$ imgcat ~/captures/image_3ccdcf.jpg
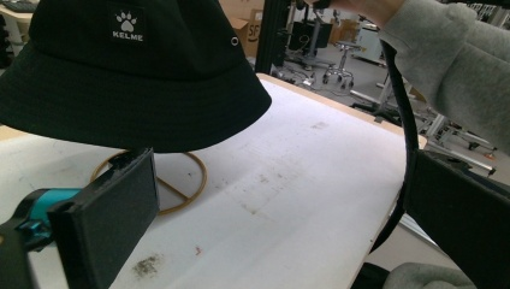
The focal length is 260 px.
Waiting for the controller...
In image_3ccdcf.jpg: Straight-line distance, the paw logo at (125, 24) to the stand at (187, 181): 22.3cm.
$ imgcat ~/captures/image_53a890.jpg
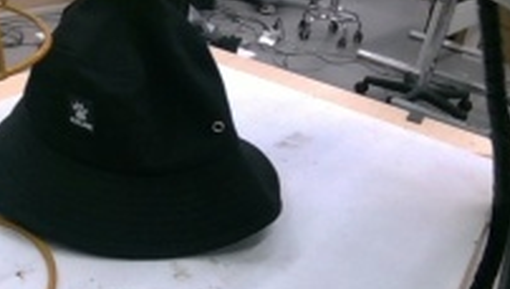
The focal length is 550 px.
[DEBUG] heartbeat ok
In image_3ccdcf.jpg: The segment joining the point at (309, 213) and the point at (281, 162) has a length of 12.4cm.
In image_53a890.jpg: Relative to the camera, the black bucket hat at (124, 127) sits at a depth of 42.9cm.
